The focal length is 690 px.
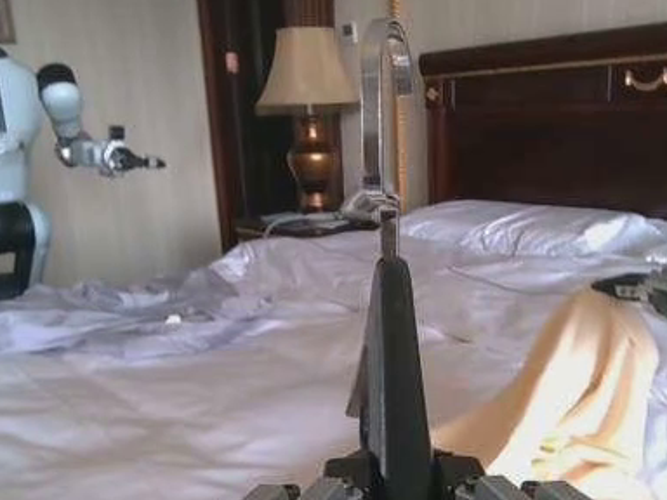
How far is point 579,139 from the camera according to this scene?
2.115m

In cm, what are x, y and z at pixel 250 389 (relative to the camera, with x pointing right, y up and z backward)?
(-12.1, -20.7, -100.5)

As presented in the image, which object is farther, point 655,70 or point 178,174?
point 178,174

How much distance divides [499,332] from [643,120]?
1.129 meters

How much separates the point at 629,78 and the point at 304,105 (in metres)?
1.194

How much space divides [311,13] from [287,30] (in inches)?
14.08

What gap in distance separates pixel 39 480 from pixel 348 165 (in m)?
2.457

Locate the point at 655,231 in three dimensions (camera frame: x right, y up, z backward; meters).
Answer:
(0.904, 0.051, -1.893)

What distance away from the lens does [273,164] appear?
3.980 meters

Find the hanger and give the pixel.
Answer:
(370, 205)

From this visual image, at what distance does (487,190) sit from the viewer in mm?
2431

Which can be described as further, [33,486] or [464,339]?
[464,339]

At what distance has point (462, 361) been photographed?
3.491 ft

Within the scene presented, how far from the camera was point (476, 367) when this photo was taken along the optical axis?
104.0cm

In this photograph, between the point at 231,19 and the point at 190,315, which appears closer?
the point at 190,315

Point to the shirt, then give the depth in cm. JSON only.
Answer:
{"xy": [593, 393], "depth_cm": 62.8}

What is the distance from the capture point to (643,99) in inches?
76.32

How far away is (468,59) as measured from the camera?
2386 mm

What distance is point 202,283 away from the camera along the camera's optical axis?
1559mm
